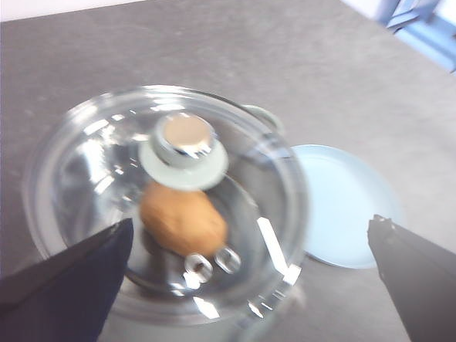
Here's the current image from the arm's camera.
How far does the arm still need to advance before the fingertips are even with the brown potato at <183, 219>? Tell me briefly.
0.178 meters along the approach axis.

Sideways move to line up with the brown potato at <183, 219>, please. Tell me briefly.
For the brown potato at <183, 219>: 0.066 meters to the left.

